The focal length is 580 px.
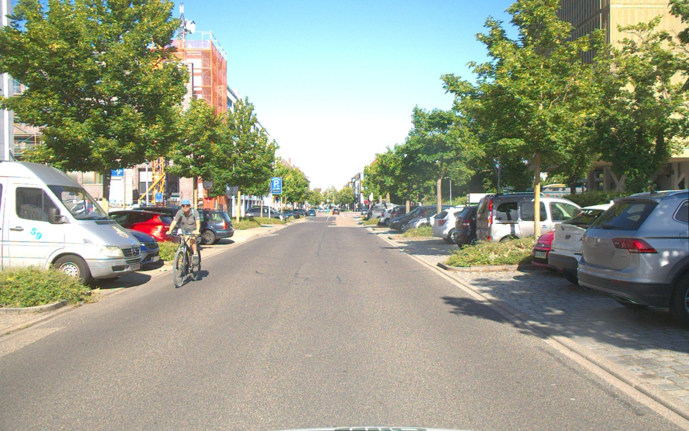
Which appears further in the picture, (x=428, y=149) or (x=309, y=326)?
(x=428, y=149)

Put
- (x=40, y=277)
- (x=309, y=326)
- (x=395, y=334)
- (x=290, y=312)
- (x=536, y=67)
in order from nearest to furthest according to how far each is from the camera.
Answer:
(x=395, y=334)
(x=309, y=326)
(x=290, y=312)
(x=40, y=277)
(x=536, y=67)

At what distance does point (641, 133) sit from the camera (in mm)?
27192

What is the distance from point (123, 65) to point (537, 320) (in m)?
12.9

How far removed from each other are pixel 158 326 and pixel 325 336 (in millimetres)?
2388

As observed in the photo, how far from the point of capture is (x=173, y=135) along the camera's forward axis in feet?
60.2

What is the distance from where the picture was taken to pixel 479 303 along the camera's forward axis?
9.29m

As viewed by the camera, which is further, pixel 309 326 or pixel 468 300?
pixel 468 300

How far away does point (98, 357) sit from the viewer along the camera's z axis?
6.08 metres

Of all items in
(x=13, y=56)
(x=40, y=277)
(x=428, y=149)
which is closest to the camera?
(x=40, y=277)

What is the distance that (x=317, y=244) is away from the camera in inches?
937

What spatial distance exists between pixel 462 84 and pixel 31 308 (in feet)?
37.4

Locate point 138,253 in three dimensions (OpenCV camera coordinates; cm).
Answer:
(-447, 84, 1224)

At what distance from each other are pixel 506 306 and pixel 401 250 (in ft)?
37.8

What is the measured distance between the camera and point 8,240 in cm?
1112

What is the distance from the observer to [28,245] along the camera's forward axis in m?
11.0

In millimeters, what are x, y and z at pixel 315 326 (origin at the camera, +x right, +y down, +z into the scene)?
(-438, 1390, 7384)

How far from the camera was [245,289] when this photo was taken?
10855 millimetres

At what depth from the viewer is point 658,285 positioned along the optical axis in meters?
7.02

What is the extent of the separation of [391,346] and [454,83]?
35.1 feet

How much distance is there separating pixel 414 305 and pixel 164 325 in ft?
12.1

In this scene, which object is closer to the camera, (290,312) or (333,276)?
(290,312)

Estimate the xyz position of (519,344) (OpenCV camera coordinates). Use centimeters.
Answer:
(192, 143, 657)
